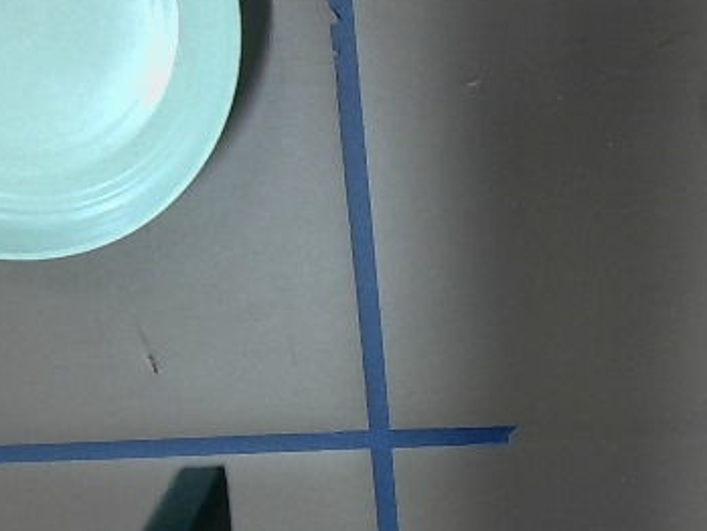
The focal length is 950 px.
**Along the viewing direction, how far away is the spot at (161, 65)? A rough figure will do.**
Roughly 0.39 m from the viewpoint.

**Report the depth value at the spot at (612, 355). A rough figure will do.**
0.41 m.

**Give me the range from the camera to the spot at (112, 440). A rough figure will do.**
Depth: 0.46 m.

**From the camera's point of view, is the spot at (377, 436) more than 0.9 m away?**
No.

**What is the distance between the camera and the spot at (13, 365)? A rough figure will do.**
Roughly 0.45 m.

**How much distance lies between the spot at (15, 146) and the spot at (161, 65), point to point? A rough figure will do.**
roughly 0.07 m

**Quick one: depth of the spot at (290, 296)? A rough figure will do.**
It's roughly 0.42 m from the lens.

